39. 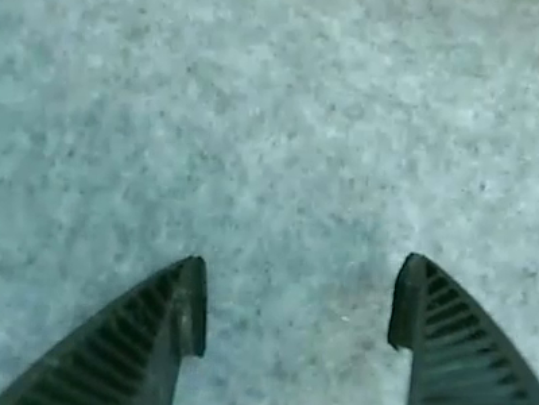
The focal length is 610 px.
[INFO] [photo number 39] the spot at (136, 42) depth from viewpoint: 0.139 meters
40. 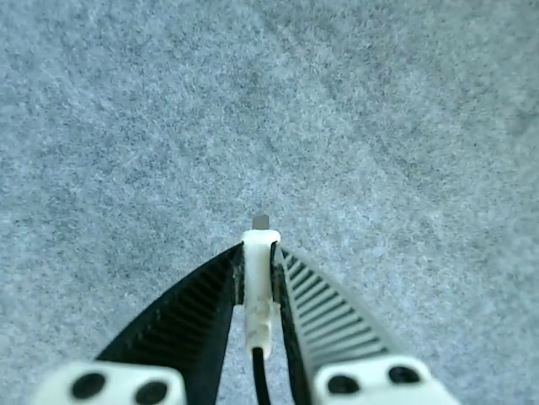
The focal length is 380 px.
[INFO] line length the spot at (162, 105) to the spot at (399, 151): 0.108 meters
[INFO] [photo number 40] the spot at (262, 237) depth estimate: 0.139 meters
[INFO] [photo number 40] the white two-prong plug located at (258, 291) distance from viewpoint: 0.132 meters
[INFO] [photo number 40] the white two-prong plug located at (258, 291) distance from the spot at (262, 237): 0.019 meters
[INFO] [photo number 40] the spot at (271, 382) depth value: 0.227 meters
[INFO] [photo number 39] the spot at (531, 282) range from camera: 0.162 meters
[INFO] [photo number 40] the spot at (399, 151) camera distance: 0.175 meters
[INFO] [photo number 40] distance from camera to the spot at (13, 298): 0.205 meters
